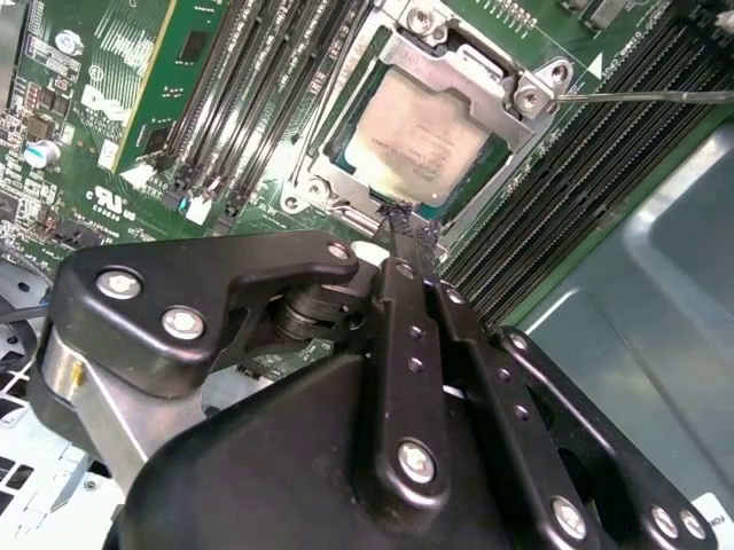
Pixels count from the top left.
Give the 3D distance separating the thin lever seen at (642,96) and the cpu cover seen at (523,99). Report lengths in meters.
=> Approximately 0.043 meters.
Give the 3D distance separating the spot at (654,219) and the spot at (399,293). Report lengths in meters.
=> Approximately 0.130 meters.
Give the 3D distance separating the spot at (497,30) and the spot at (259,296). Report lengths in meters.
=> Approximately 0.122 meters.
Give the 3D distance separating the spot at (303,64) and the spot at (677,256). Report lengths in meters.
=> Approximately 0.148 meters.
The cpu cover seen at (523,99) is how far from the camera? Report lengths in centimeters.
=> Approximately 15.8 centimeters.
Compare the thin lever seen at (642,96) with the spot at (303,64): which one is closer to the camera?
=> The thin lever seen at (642,96).
